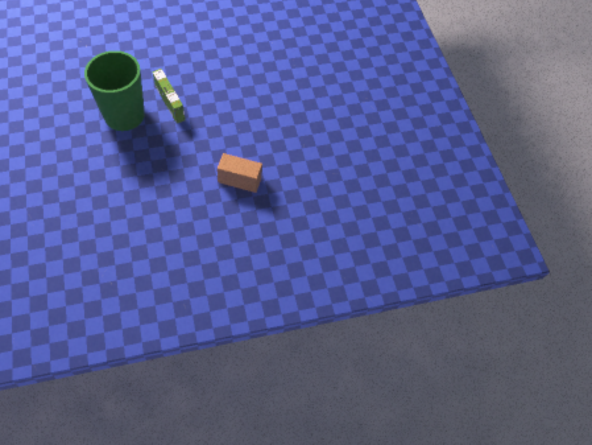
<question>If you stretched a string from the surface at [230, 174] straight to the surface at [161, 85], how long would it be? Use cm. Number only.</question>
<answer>21.4</answer>
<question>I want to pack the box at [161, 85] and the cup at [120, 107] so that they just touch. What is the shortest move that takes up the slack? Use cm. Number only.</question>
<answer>3.4</answer>
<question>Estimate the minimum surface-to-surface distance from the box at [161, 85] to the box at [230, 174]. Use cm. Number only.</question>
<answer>12.0</answer>
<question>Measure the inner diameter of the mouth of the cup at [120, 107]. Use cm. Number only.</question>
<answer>7.9</answer>
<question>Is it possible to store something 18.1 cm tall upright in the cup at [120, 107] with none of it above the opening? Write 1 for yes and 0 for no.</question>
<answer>0</answer>
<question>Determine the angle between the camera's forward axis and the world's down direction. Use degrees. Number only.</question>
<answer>29</answer>
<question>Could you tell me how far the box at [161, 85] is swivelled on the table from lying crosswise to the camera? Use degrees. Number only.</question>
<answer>60</answer>
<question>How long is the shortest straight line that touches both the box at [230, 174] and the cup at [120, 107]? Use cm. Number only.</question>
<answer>16.8</answer>
